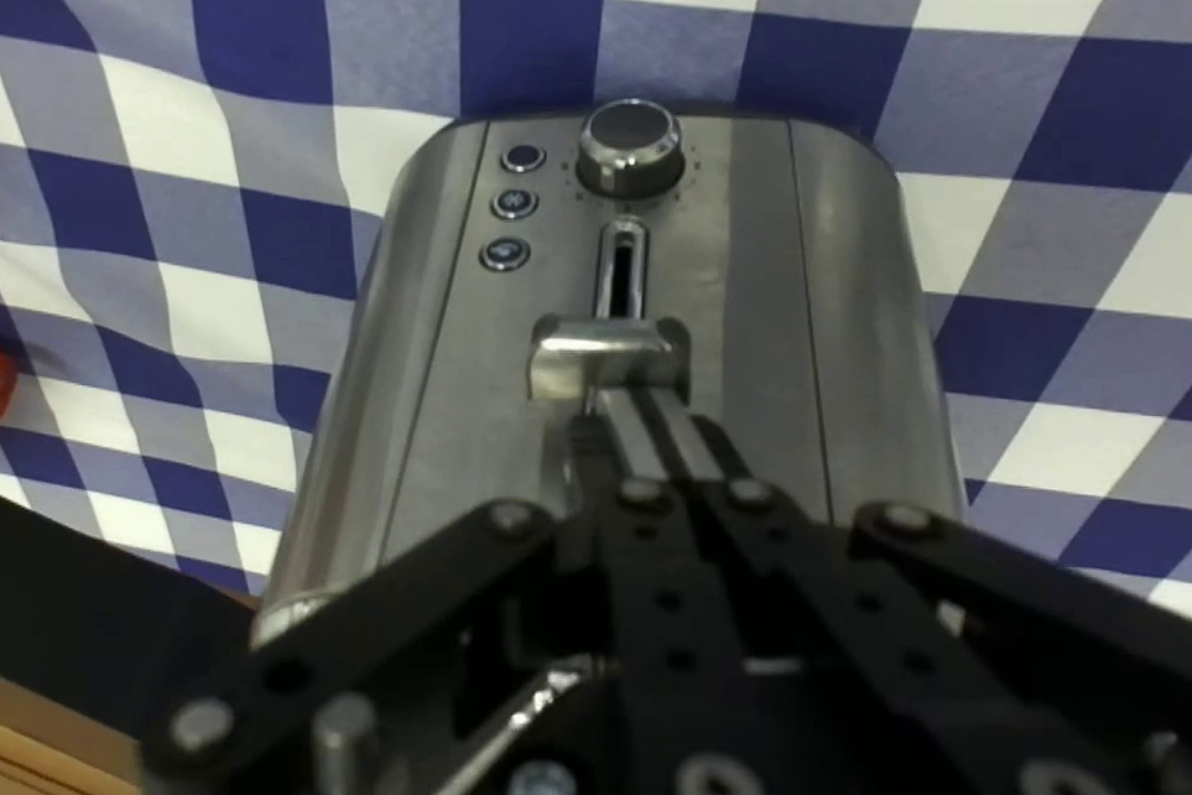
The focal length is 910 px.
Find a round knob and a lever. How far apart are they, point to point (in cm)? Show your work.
Round knob: at (630, 149), depth ≈ 21.2 cm
Lever: at (604, 356), depth ≈ 16.7 cm
Gap in the image plane ≈ 5.0 cm
Depth gap = 21.2 - 16.7 = 4.5 cm
Distance = sqrt(gap in the image plane^2 + depth gap^2) = sqrt(5.0^2 + 4.5^2) = 6.7 cm
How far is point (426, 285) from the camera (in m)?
0.21
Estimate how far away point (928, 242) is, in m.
0.28
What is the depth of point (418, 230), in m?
0.23
